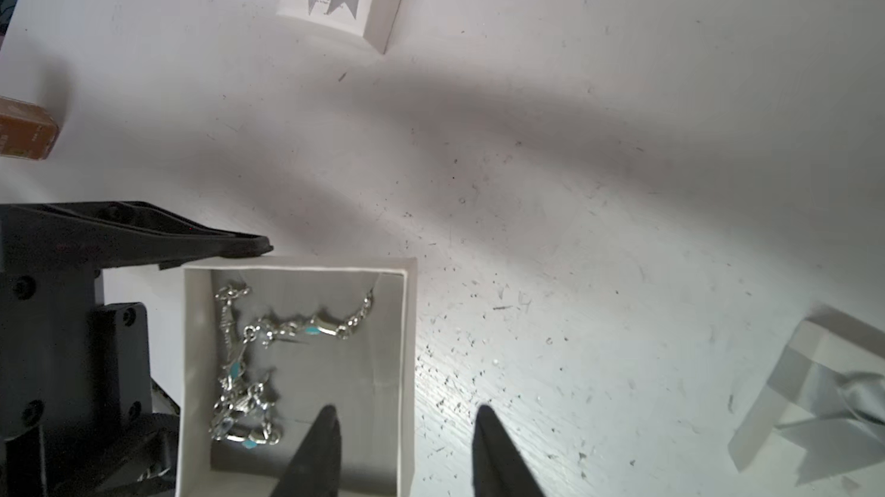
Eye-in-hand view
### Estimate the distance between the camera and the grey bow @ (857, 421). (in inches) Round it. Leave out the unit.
7

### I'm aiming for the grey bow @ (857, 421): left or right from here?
right

